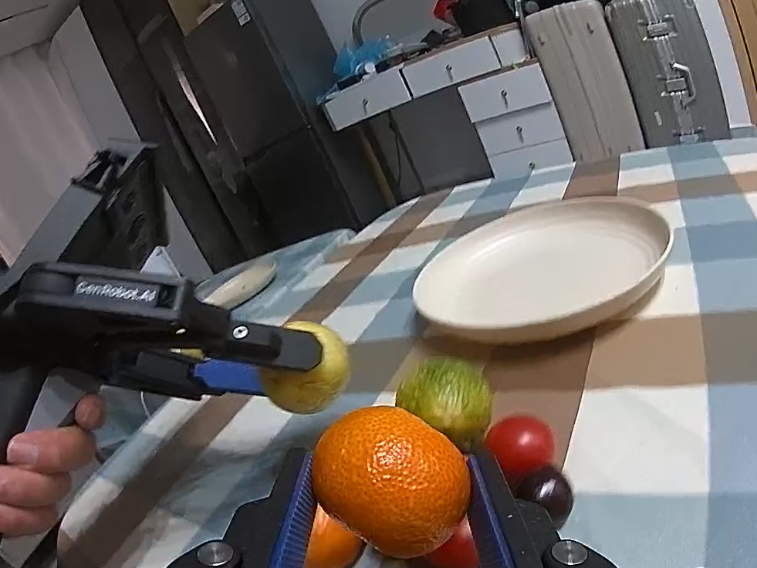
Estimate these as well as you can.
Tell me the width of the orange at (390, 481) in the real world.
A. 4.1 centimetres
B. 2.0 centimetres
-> A
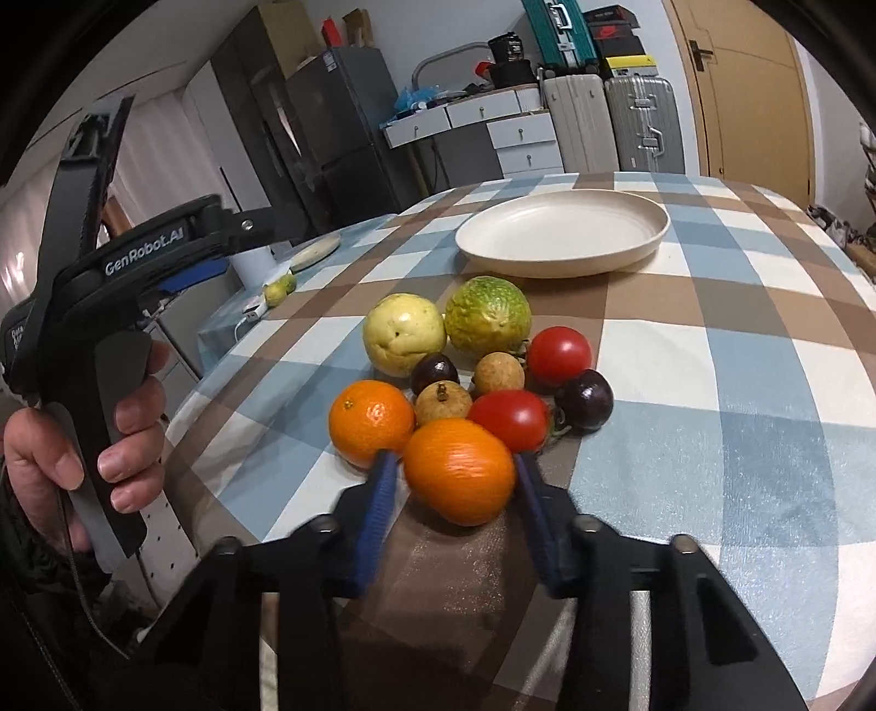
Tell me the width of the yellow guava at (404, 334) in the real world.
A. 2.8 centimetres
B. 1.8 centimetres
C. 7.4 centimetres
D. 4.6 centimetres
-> D
